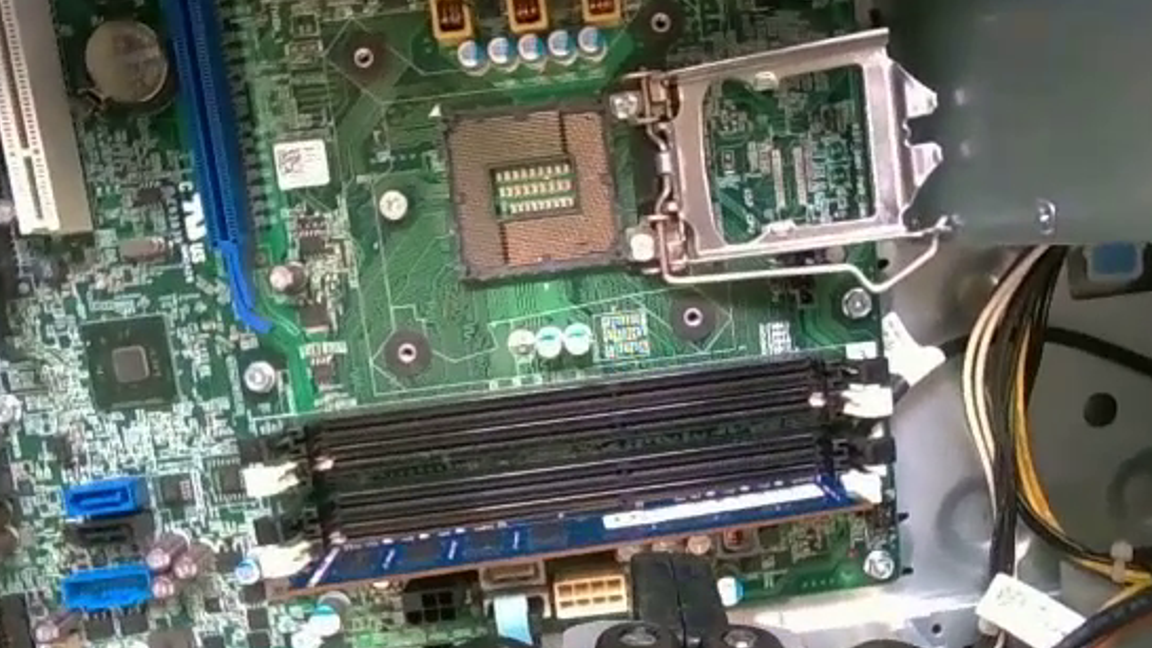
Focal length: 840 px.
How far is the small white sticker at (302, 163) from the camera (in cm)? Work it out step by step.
True span: about 1.3 cm
Opposite edges: (275, 167), (328, 160)
Span in pixels = sqrt((328 - 275)^2 + (167 - 160)^2) = 53 px
Distance = focal length * true span / span in pixels = 840 * 1.3 / 53 = 20.6 cm
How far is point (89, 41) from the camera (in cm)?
19.9
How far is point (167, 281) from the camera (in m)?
0.212
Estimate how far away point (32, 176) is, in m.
0.195
